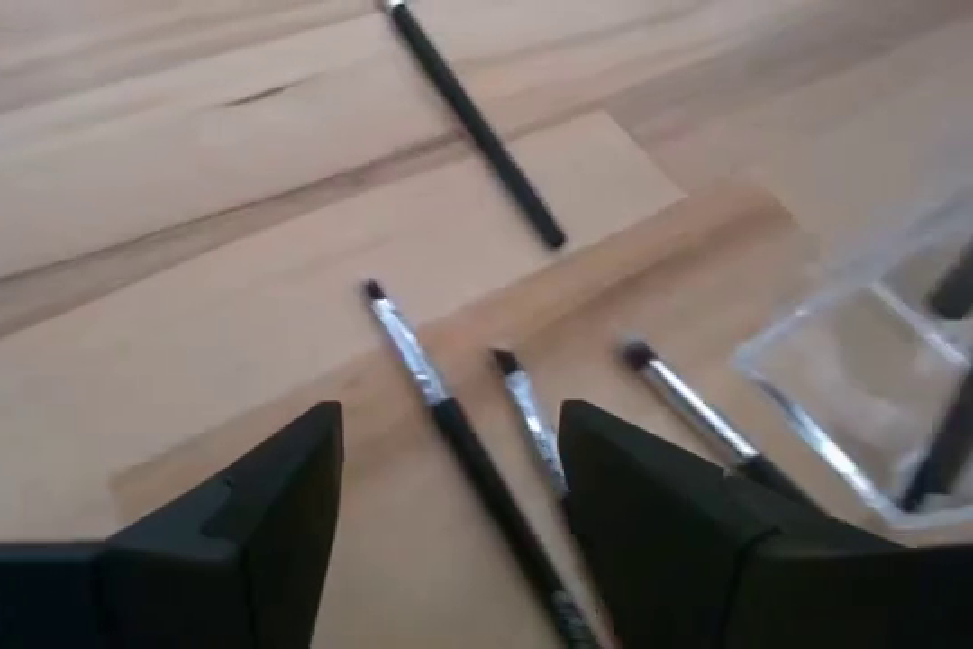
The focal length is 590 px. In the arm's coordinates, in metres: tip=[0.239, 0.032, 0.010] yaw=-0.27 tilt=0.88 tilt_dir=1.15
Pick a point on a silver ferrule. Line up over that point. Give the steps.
Silver ferrule: pixel (427, 381)
Going straight down, the gripper lands at: (429, 470)
Offset right in the image ≈ 0.000 m
Offset up in the image ≈ 0.022 m
Image right, in the arm's axes = (cos(yaw), sin(yaw)) = (cos(-0.27), sin(-0.27)) = (0.964, -0.267)
Image up, in the arm's axes = (-sin(yaw), cos(yaw)) = (0.267, 0.964)
Move = offset right × image right + offset up × image up = 0.000 × (0.964, -0.267) + 0.022 × (0.267, 0.964) = (0.006, 0.021) m
Goal = tip + move = (0.239, 0.032) + (0.006, 0.021) = (0.245, 0.053) m
Distance to move = √(0.006² + 0.021²) = 0.022 m
Lined up to begin with (within 0.02 m)? 0.022 ≥ 0.02, so no
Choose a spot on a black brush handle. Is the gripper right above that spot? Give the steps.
Black brush handle: pixel (519, 190)
Going straight down, the gripper lands at: (429, 470)
Offset right in the image ≈ 0.028 m
Offset up in the image ≈ 0.082 m
Image right, in the arm's axes = (cos(yaw), sin(yaw)) = (cos(-0.27), sin(-0.27)) = (0.964, -0.267)
Image up, in the arm's axes = (-sin(yaw), cos(yaw)) = (0.267, 0.964)
Move = offset right × image right + offset up × image up = 0.028 × (0.964, -0.267) + 0.082 × (0.267, 0.964) = (0.049, 0.072) m
Goal = tip + move = (0.239, 0.032) + (0.049, 0.072) = (0.288, 0.104) m
Distance to move = √(0.049² + 0.072²) = 0.087 m
Lined up (within 0.02 m)? 0.087 ≥ 0.02, so no
